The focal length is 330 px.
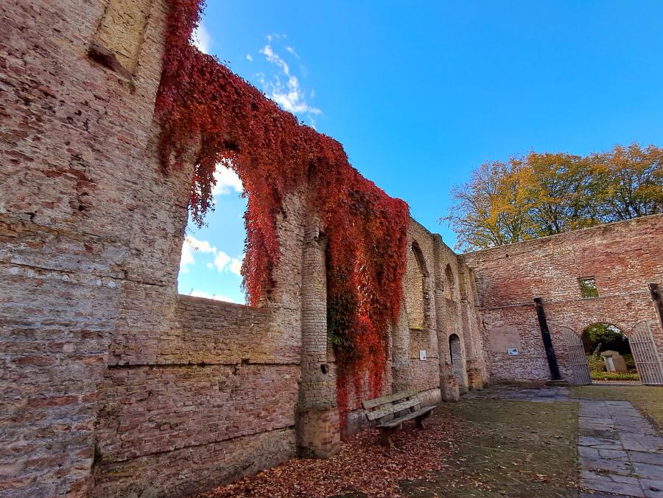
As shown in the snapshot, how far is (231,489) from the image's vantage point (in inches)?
183

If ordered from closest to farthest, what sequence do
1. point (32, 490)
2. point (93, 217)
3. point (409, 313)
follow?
point (32, 490) < point (93, 217) < point (409, 313)

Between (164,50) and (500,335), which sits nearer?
(164,50)

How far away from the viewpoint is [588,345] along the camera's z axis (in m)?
23.9

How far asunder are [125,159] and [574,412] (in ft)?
39.8

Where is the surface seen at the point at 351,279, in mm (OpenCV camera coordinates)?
(478, 712, 7820)

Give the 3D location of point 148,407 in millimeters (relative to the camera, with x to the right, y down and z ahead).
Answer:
(-2365, 2046, 4285)

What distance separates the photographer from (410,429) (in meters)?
7.66

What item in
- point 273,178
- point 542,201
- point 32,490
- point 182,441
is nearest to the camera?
point 32,490

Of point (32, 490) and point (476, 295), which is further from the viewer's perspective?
point (476, 295)

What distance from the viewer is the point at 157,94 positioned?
200 inches

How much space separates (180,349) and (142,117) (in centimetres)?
323

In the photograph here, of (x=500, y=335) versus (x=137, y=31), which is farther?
(x=500, y=335)

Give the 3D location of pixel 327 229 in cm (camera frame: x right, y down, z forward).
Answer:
(-9, -44, 768)

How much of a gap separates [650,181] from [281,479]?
29527 millimetres

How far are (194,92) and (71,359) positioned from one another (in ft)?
14.4

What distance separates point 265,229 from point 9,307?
4.18 meters

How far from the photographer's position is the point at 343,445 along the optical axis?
21.7 feet

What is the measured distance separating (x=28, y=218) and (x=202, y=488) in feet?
13.1

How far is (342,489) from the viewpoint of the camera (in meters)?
4.54

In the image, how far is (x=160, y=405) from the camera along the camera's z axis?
4387 millimetres

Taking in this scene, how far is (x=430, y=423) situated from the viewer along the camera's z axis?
8453 millimetres

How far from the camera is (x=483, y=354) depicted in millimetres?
18578
